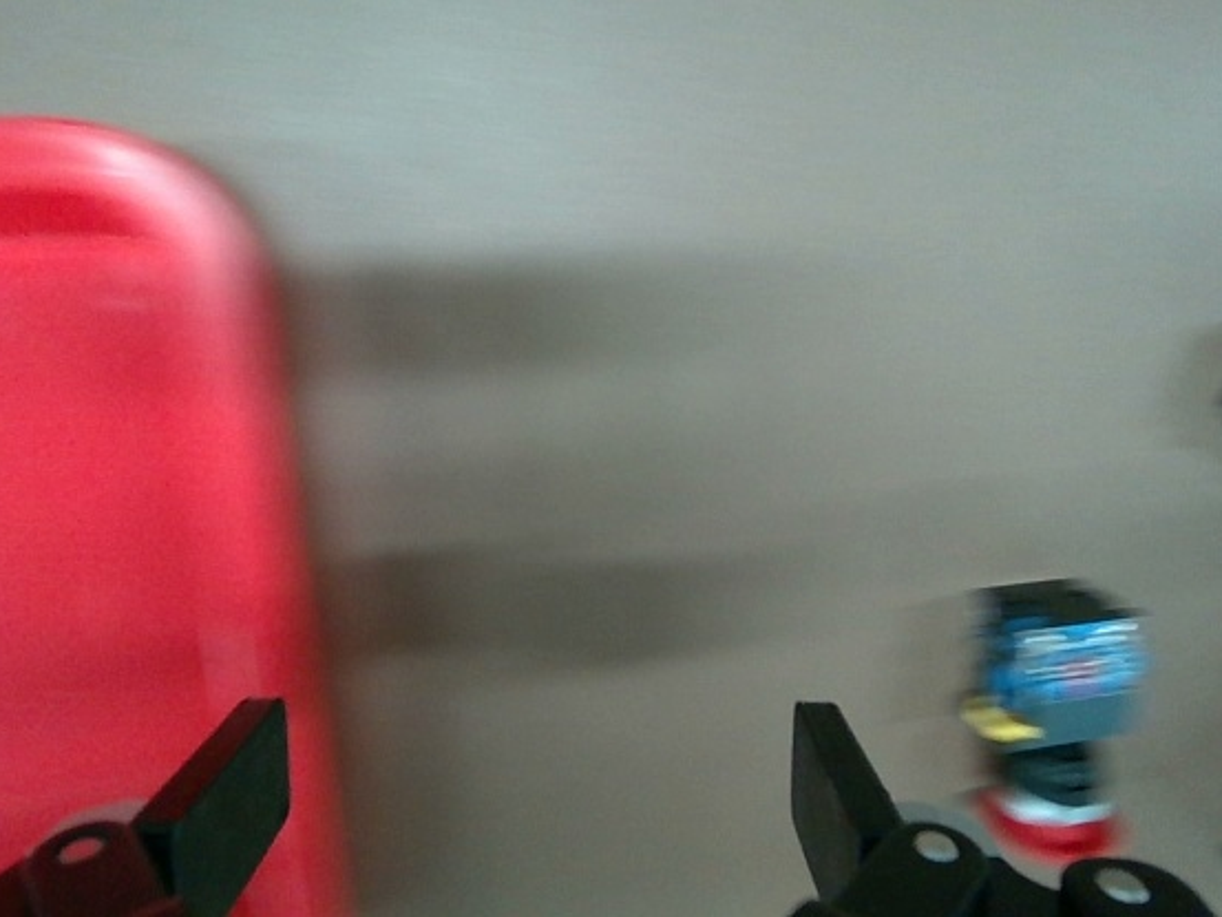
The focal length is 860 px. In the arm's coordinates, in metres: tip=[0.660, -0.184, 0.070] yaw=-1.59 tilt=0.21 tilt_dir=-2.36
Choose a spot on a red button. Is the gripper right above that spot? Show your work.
Red button: at (1055, 831)
Spot straight below the gripper: (517, 554)
Gap right in the picture ~ 0.156 m
Gap up in the picture ~ -0.090 m
Picture right, in the arm's axes = (cos(yaw), sin(yaw)) = (cos(-1.59), sin(-1.59)) = (-0.019, -1.000)
Picture up, in the arm's axes = (-sin(yaw), cos(yaw)) = (1.000, -0.019)
Move = gap right * picture right + gap up * picture up = 0.156 * (-0.019, -1.000) + (-0.090) * (1.000, -0.019) = (-0.093, -0.154) m
Target = tip + move = (0.660, -0.184) + (-0.093, -0.154) = (0.567, -0.338) m
Length of the move = sqrt((-0.093)**2 + (-0.154)**2) = 0.180 m
Lined up (within 0.02 m)? 0.180 >= 0.02, so no
